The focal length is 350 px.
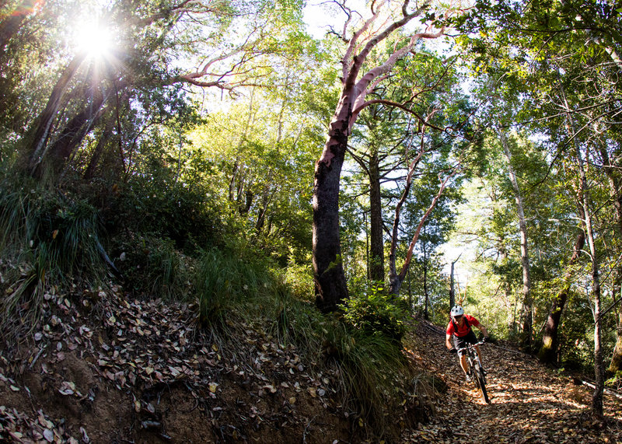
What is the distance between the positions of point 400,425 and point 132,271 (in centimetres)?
390

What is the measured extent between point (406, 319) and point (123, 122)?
19.6ft

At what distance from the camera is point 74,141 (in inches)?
230

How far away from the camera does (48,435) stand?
7.92 feet

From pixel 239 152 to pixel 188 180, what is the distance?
4.82 meters

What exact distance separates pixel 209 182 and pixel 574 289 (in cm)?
879

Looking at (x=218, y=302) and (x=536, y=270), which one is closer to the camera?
(x=218, y=302)

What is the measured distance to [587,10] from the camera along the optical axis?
9.95 ft

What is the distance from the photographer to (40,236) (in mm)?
3803

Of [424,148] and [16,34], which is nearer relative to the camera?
[16,34]

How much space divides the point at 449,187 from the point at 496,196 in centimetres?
717

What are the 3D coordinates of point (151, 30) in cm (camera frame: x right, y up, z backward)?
(-298, 357, -651)

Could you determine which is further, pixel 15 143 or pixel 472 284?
pixel 472 284

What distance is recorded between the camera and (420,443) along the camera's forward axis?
4.27 meters

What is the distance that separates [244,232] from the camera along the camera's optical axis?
8.23 metres

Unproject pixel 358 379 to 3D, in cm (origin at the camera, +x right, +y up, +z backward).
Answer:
(60, -196, -435)

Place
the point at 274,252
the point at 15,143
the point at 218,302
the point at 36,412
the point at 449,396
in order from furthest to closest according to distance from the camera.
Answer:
the point at 274,252
the point at 449,396
the point at 15,143
the point at 218,302
the point at 36,412

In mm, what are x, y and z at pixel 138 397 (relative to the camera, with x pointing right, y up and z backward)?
(-1493, -1523, -3023)

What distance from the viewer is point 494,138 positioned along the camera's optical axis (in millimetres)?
14641

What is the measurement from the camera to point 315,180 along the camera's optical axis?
679 centimetres

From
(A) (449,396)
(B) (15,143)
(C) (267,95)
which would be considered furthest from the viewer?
(C) (267,95)

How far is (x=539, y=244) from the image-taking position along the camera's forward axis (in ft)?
53.4

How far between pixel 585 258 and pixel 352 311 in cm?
929
